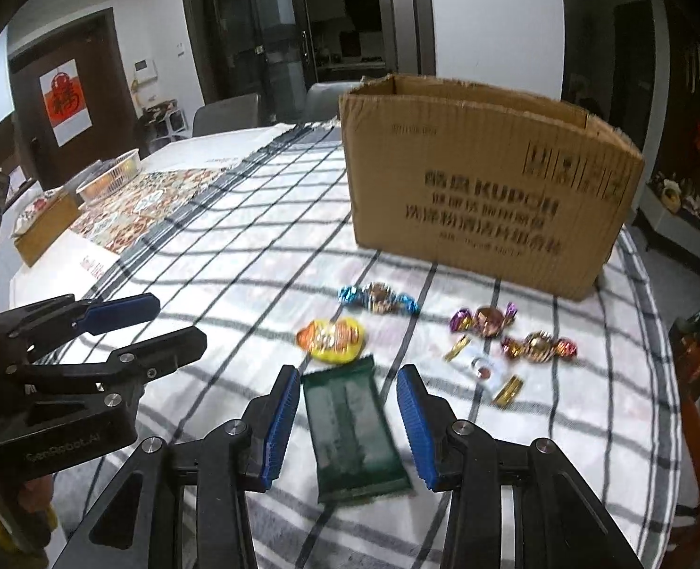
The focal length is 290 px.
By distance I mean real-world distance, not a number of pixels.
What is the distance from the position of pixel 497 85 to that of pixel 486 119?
50.13 inches

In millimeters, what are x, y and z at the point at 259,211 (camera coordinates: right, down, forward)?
(-122, -100, 374)

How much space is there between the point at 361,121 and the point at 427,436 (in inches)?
7.94

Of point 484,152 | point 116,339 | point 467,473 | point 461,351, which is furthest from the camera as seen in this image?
point 116,339

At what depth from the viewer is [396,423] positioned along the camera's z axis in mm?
167

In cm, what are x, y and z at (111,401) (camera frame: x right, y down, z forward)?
(-8.0, 3.8, 6.7)

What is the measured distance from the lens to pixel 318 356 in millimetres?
197

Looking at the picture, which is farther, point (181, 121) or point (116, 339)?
point (181, 121)

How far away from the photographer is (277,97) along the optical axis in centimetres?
156.6

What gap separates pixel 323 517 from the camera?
128mm

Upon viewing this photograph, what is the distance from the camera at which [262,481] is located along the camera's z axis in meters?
0.058

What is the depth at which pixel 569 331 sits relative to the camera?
0.636 ft

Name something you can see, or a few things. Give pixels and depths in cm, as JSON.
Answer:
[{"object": "open brown cardboard box", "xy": [485, 190], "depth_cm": 18.8}, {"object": "yellow-orange packet", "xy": [332, 340], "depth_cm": 20.0}, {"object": "purple-ended candy", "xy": [485, 321], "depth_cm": 19.9}, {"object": "blue-ended foil candy", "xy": [379, 297], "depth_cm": 22.5}, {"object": "checked tablecloth", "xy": [231, 271], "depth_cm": 28.9}, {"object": "red-gold candy", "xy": [539, 347], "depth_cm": 17.3}]

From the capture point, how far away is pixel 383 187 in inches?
8.93

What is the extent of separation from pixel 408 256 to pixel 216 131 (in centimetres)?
96.5

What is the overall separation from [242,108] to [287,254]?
80.2 cm

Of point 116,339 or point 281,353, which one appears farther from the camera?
point 116,339

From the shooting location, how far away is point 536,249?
199 millimetres
